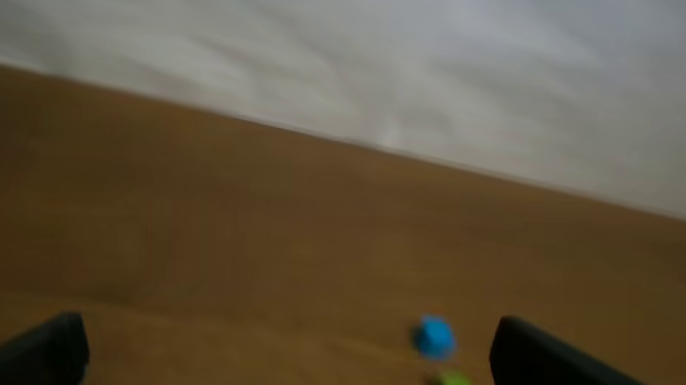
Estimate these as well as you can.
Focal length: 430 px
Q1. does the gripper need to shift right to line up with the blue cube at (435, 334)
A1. yes

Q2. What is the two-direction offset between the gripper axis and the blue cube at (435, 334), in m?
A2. 0.136 m right, 0.248 m down

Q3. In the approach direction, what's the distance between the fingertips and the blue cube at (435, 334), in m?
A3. about 0.246 m

